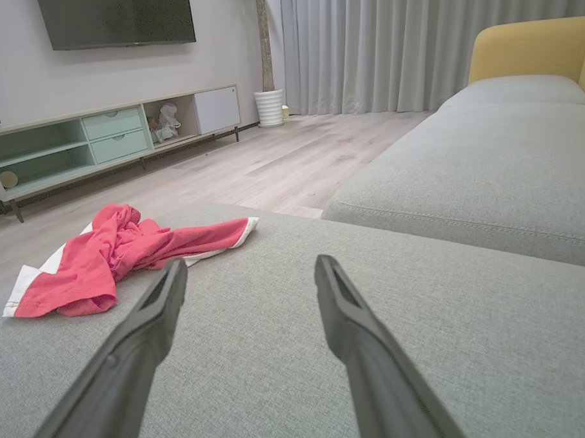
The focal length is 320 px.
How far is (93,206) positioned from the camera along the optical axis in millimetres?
1734

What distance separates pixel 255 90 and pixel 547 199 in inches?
136.30

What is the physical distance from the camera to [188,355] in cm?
24.5

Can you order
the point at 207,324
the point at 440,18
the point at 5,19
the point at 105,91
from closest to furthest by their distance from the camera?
the point at 207,324 → the point at 5,19 → the point at 105,91 → the point at 440,18

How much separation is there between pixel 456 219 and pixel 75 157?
7.315 ft

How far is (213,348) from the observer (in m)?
0.25

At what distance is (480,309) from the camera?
0.28 metres

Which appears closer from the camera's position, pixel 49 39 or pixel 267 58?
pixel 49 39

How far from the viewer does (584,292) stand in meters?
0.30

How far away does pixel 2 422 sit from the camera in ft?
0.67

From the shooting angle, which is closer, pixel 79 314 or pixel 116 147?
pixel 79 314

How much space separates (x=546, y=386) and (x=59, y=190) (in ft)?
8.56

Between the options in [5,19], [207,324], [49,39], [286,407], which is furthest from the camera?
[49,39]

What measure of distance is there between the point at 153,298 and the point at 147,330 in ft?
0.05

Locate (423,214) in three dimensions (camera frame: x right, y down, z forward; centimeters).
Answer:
(21.5, -0.7, 56.6)

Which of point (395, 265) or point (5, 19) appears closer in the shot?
point (395, 265)

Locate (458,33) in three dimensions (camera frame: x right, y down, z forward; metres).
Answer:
(1.493, -1.683, 3.176)

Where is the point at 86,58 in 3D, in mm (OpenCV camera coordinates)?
(-1415, -1117, 2068)

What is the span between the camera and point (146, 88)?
97.76 inches

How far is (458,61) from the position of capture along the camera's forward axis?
326.6cm

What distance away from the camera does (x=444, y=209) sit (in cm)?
55.7

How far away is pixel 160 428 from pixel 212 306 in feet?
0.39

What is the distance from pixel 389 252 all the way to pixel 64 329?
360mm
